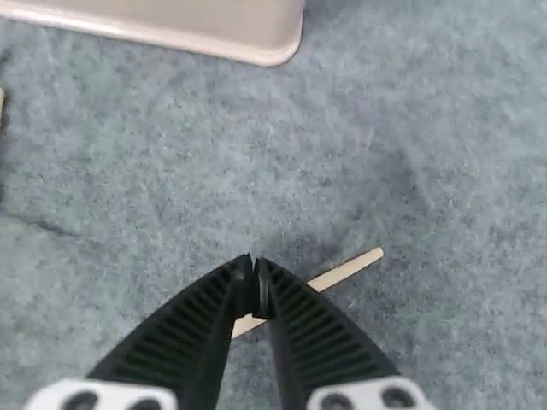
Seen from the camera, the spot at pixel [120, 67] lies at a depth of 17 cm.
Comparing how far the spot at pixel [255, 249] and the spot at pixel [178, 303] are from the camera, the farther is the spot at pixel [255, 249].
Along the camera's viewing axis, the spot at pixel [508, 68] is 20 cm out.
